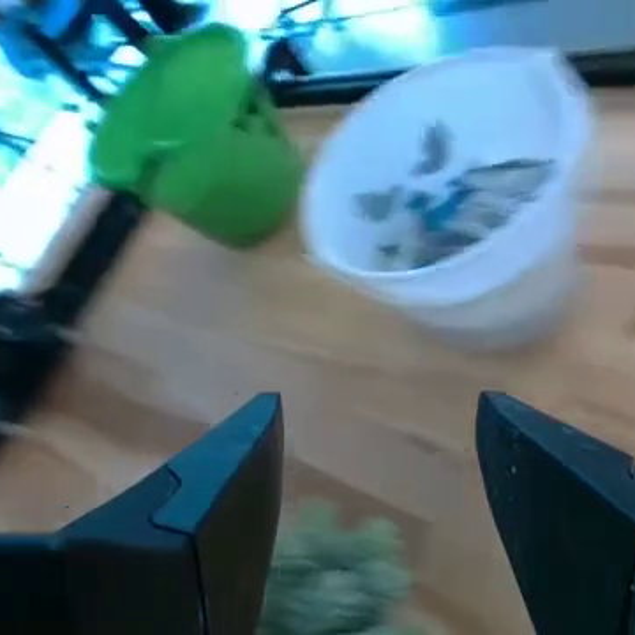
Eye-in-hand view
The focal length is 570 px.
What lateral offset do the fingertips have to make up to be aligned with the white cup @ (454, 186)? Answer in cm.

Right by 7.0 cm

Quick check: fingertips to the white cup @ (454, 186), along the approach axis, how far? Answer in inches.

11.5 in

